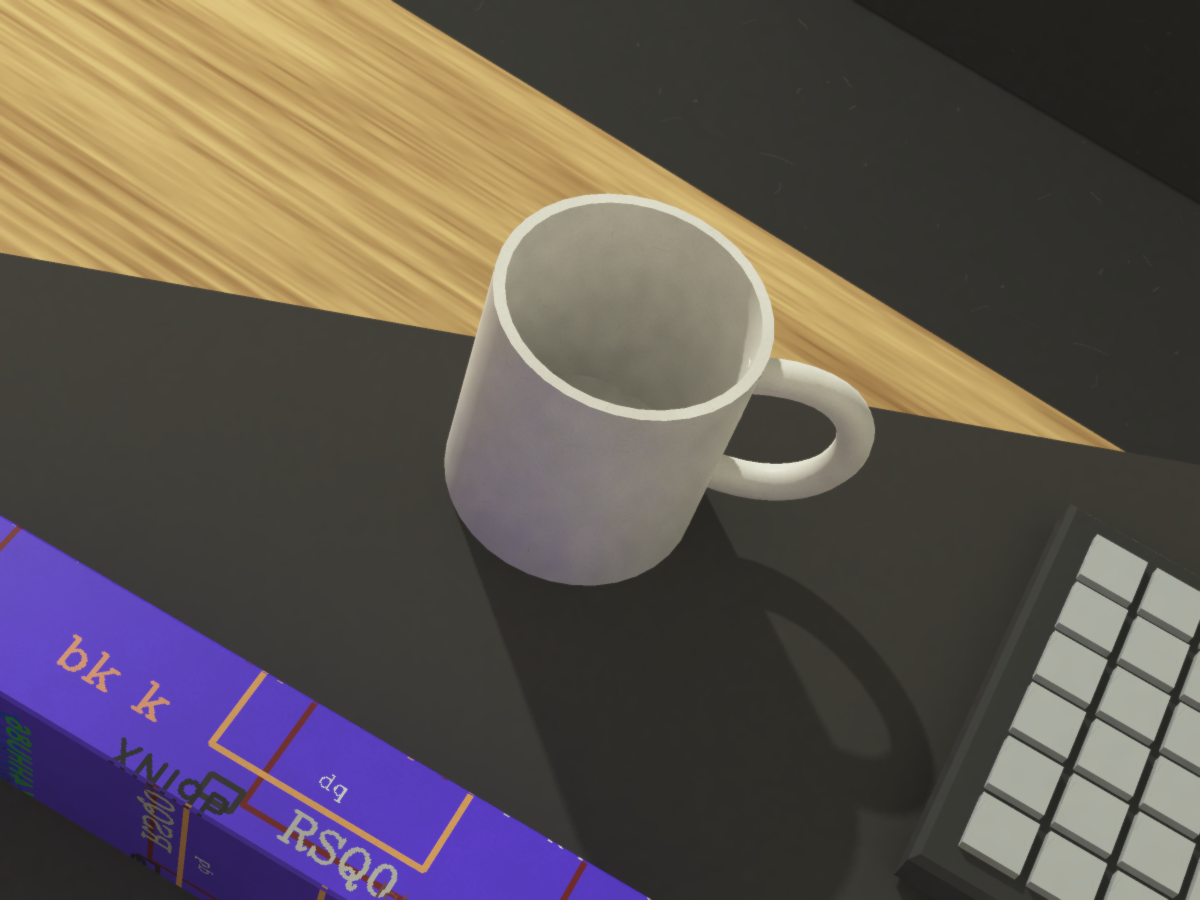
1. Figure out whether point column 906, row 775 or point column 153, row 758 is nearer the camera.
point column 153, row 758
2. How far is the mug at pixel column 635, row 344 from where the picture was taken? I need it in cm.
approx. 52.1 cm
3. Tell me how far it is between the mug at pixel column 635, row 344 and point column 906, row 775. I need it in cm.
approx. 13.8 cm
4. From the camera's point of view, is point column 834, row 37 or point column 701, row 262 farther away?
point column 834, row 37
5. Estimate, in the real 3D scene, the distance from point column 153, row 758 to point column 782, row 353. I need it in cm.
approx. 24.3 cm
6. Where along the depth axis is point column 782, row 353, counting from the camera? I need it in cm.
approx. 56.4 cm
7. How far is point column 536, row 200 from me, looking through this camera? I need it in cm.
approx. 57.8 cm
8. How much distance separates the camera from point column 633, row 405? I need it in cm.
approx. 53.4 cm
